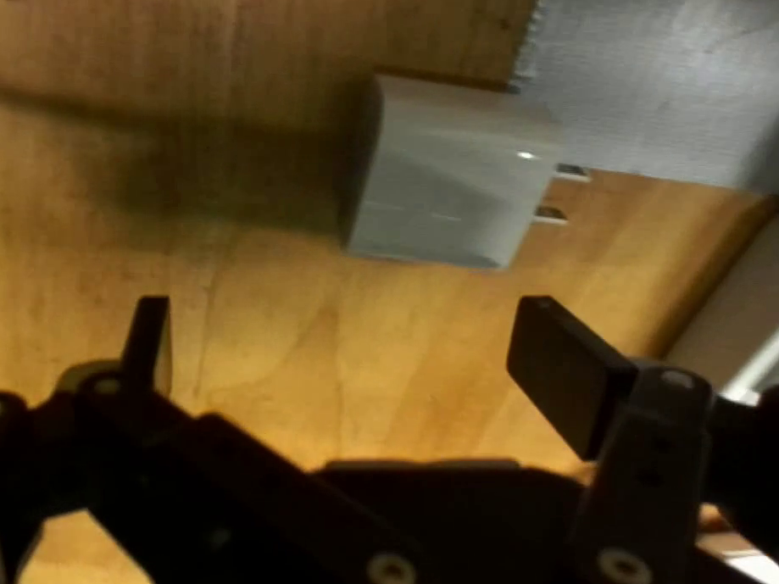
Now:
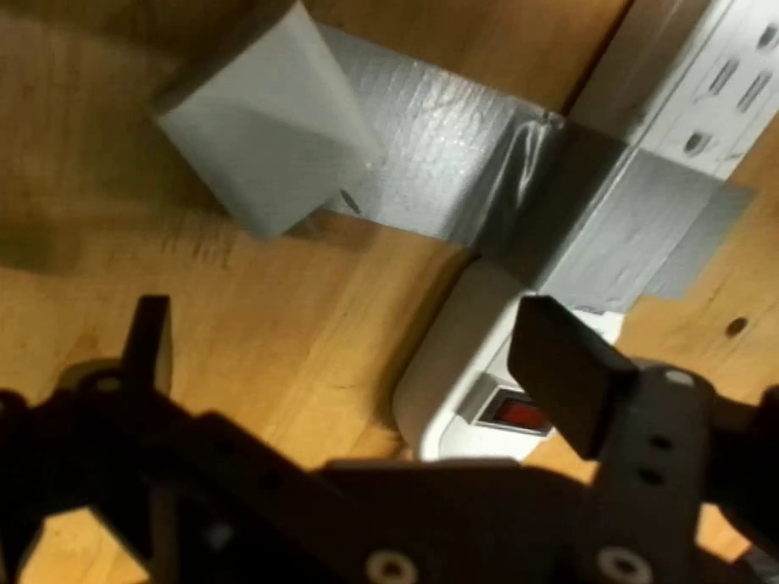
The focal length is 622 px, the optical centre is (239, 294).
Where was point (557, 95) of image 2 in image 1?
out of view
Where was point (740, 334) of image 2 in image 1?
out of view
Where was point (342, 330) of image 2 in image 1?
[600, 294]
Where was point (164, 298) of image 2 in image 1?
on the gripper
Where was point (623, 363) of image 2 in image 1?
on the gripper
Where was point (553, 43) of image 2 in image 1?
out of view
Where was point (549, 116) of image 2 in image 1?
out of view
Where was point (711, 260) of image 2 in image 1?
out of view
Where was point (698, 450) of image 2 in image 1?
on the gripper
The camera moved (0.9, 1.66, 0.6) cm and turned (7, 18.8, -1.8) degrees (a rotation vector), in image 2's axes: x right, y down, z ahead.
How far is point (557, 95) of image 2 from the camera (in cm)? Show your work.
Match in image 1: out of view, so can't triangulate
Depth by eye ≈ 19.4 cm
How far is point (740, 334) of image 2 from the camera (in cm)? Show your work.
Match in image 1: out of view, so can't triangulate
Depth by eye ≈ 27.7 cm
